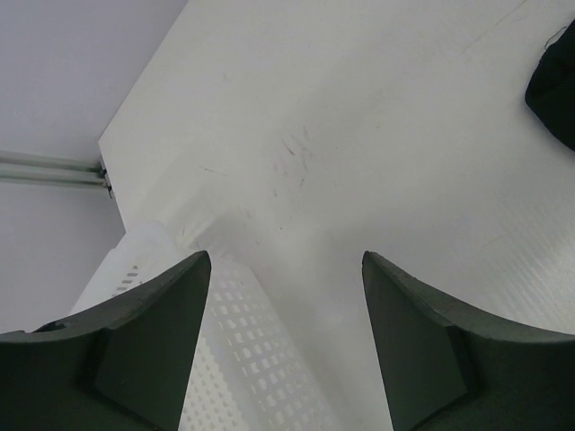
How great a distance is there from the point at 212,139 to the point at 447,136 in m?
0.224

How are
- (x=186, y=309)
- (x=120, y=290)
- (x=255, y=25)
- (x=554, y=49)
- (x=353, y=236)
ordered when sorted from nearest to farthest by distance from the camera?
1. (x=186, y=309)
2. (x=554, y=49)
3. (x=353, y=236)
4. (x=120, y=290)
5. (x=255, y=25)

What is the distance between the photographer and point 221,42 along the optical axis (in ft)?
1.141

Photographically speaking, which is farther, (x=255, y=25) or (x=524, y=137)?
(x=255, y=25)

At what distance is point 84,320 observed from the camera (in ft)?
0.265

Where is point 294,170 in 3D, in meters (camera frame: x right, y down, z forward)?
(0.004, -0.042, 0.293)

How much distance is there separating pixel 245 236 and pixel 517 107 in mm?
227

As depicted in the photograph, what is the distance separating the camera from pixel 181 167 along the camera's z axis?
384 millimetres

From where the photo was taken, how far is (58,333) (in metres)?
0.069

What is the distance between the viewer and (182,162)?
38.3 cm

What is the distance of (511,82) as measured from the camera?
200mm

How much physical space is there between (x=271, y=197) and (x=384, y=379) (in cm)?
20.6

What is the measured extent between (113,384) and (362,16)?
0.276m

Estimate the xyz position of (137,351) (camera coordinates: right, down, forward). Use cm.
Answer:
(-3.6, 3.1, 8.3)

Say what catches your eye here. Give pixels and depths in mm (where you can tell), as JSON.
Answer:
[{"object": "white mesh basket", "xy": [243, 360]}, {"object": "black t-shirt", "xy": [556, 81], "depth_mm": 184}]

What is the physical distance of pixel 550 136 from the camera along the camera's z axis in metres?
0.190

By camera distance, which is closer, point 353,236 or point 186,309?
point 186,309

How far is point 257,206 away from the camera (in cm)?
31.8
